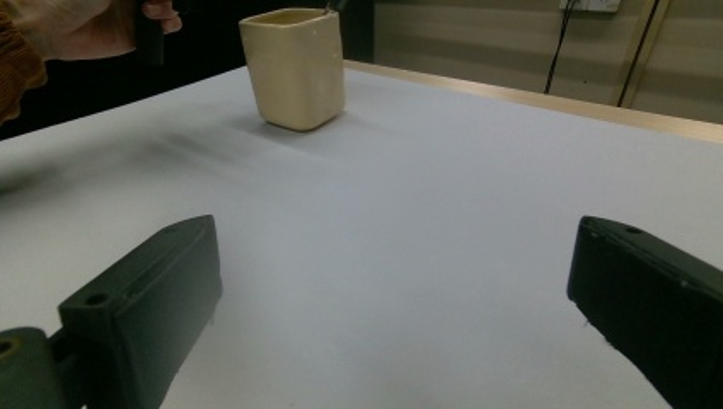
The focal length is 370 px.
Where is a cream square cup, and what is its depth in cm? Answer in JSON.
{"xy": [290, 36], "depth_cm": 34.1}
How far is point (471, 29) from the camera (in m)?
1.476
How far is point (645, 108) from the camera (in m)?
1.263
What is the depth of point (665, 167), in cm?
30.5
